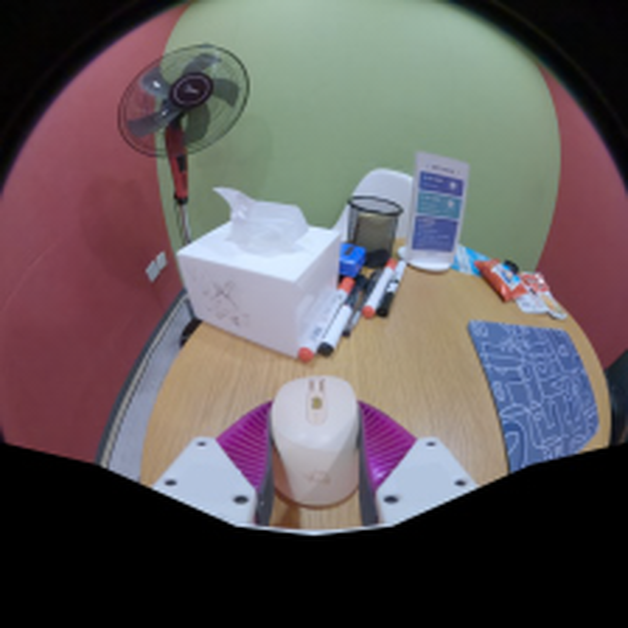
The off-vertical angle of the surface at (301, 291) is 1°.
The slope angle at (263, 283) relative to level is 88°.
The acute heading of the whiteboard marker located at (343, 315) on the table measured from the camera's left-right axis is 65°.
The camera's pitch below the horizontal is 41°.
